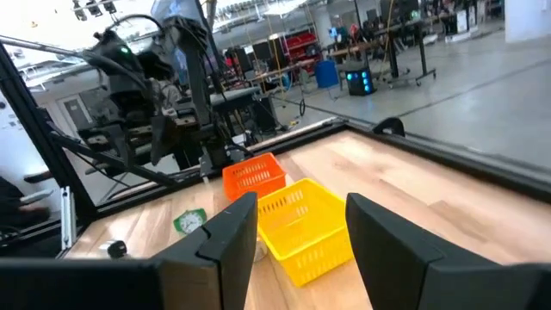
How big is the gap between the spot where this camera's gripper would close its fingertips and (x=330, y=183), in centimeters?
43.5

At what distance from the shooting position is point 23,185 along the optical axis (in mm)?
3431

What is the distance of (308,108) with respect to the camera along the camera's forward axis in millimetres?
4436

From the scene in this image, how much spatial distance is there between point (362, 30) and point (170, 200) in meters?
4.464

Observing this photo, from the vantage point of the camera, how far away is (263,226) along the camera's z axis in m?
0.426

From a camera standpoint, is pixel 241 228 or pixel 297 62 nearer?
pixel 241 228

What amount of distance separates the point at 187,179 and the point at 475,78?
14.311 feet

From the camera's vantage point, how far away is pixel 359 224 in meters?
0.092

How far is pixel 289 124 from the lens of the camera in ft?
12.201

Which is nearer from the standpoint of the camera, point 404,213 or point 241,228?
point 241,228

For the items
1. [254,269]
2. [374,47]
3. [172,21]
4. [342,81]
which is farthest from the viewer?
[342,81]

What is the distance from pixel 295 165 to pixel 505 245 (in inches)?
16.91

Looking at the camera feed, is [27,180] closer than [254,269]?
No

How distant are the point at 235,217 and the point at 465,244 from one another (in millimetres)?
327

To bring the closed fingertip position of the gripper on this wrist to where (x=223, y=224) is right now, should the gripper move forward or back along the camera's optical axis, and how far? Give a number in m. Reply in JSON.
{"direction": "back", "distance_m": 0.033}

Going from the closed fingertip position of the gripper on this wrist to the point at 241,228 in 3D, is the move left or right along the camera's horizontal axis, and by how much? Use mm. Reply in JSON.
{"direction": "left", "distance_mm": 20}

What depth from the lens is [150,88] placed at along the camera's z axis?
444mm

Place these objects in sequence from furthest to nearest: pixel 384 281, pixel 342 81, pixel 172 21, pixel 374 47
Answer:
pixel 342 81 → pixel 374 47 → pixel 172 21 → pixel 384 281

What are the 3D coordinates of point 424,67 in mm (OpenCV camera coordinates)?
(2366, -1435, 4467)

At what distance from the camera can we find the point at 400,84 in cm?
458.7

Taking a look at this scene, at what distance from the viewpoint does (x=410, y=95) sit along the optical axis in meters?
4.000

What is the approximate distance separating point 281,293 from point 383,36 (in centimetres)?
481.9

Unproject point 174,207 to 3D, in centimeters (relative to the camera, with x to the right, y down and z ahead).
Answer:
(-23.5, 11.7, 64.6)

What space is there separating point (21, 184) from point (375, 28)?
526.2 centimetres

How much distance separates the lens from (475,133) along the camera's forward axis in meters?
2.423

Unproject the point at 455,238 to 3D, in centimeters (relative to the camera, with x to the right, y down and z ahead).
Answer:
(20.6, 9.3, 32.0)

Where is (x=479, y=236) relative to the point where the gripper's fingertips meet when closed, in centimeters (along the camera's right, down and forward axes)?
(21.8, 7.0, 20.4)
